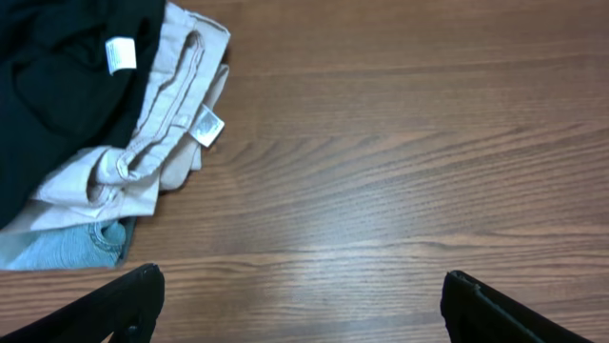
Query: Moving the cloth at 88,246 away from the photo's centre by pulling: which side is the puller on, left or right?
Result: left
Query: Pushing the black garment at 70,105 from its right side in the image, would it travel toward the middle or the edge of the photo?
Result: the edge
Query: Which side of centre, left or right, is the only one the cloth at 88,246 is present in?
Result: left
